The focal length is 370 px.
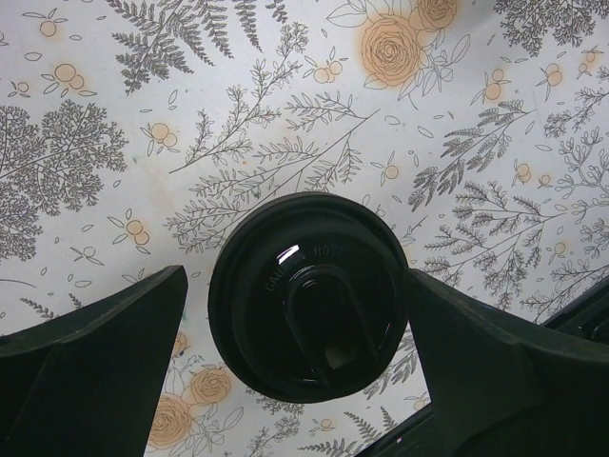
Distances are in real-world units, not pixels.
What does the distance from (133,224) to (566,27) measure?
1.039 ft

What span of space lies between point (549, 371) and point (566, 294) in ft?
0.924

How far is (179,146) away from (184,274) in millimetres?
106

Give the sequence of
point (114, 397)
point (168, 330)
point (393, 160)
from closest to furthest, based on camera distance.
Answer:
point (114, 397)
point (168, 330)
point (393, 160)

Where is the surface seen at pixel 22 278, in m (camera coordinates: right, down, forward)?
(-0.168, 0.028, 0.226)

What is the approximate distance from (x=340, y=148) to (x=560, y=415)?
0.659ft

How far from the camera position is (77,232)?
0.227 meters

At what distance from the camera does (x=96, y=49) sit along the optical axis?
212mm

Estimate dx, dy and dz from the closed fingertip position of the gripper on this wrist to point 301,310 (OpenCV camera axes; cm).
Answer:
(0.3, 1.2, -0.9)

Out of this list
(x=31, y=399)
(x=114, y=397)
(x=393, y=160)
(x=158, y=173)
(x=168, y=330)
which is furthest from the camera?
(x=393, y=160)

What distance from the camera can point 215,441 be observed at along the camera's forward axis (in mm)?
263

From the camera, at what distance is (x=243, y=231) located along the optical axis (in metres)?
0.147

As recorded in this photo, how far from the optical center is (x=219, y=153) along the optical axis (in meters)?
0.232

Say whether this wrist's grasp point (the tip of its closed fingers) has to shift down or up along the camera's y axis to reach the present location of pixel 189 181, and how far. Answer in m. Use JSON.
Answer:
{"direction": "up", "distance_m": 0.049}

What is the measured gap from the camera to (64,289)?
0.231 m

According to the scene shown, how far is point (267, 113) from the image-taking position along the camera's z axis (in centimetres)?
23.2

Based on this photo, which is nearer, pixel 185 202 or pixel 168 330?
pixel 168 330

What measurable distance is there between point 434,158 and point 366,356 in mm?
157

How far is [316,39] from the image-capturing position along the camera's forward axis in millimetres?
229

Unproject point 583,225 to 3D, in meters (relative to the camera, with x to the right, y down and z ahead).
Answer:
(0.218, -0.005, 0.280)

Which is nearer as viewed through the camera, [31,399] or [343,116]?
[31,399]

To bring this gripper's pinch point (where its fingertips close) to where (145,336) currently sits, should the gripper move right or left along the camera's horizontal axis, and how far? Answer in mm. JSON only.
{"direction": "left", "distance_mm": 44}

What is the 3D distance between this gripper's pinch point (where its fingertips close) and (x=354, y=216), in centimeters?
3.6

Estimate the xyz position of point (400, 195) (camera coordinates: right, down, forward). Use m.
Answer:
(0.070, -0.025, 0.254)

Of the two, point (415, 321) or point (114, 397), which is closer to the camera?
point (114, 397)

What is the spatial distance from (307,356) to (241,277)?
41 millimetres

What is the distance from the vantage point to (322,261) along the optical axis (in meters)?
0.142
